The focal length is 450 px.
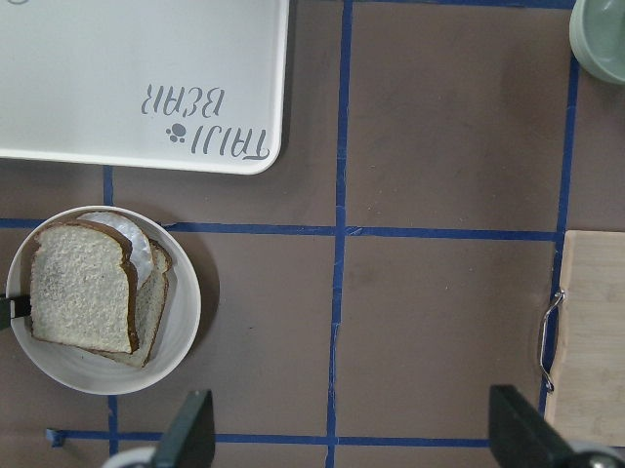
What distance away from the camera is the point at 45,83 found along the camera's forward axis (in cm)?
46.2

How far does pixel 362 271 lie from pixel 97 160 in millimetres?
299

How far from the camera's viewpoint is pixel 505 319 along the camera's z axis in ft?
1.63

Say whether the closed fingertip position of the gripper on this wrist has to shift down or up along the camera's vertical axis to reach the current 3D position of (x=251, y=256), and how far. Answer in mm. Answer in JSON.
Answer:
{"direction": "up", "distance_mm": 33}

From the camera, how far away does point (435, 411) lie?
1.671 feet

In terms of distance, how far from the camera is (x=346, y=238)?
485 millimetres

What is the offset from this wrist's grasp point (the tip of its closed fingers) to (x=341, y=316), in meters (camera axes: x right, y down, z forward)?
(0.017, 0.032, 0.335)

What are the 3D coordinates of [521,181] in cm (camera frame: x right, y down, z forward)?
(21.9, -5.5, 48.0)

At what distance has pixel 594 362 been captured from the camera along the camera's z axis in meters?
0.49

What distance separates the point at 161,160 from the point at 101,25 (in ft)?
0.48

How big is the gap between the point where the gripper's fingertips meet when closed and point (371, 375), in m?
0.36

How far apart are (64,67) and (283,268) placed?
0.30m

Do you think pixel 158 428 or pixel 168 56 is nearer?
pixel 168 56

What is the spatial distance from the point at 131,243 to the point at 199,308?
3.67 inches

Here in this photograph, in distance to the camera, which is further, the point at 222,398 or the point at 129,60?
the point at 222,398

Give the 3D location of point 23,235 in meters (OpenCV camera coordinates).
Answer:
(-0.312, 0.001, 0.486)

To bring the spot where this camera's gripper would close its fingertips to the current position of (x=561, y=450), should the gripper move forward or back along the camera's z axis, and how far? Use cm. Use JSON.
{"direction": "back", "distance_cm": 5.1}

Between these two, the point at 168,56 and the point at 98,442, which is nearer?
the point at 168,56

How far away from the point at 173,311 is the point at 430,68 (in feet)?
1.21

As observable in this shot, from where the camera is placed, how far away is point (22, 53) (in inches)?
18.04

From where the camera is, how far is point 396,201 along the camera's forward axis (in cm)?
48.1

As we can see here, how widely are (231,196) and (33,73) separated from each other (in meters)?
0.24

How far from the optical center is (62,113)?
0.47 metres

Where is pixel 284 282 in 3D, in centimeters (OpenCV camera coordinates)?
(-3.2, 5.2, 49.0)

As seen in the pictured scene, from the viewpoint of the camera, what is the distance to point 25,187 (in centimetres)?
47.8
